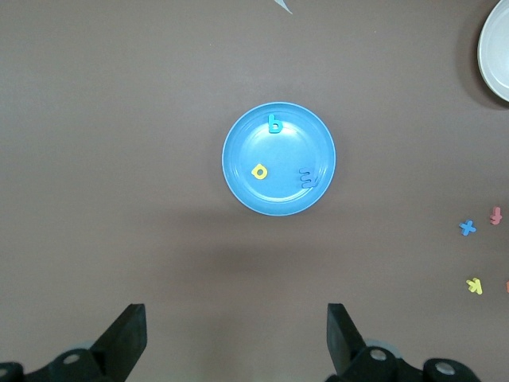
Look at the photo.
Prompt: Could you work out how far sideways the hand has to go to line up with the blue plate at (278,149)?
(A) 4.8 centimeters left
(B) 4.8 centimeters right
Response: (B)

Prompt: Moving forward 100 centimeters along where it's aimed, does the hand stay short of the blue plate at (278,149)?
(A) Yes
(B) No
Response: (B)

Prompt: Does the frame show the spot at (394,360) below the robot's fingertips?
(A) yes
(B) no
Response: (A)

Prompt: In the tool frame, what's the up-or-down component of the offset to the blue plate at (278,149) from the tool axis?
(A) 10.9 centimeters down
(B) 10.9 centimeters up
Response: (B)

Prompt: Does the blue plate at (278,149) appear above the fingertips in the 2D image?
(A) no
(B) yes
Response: (B)

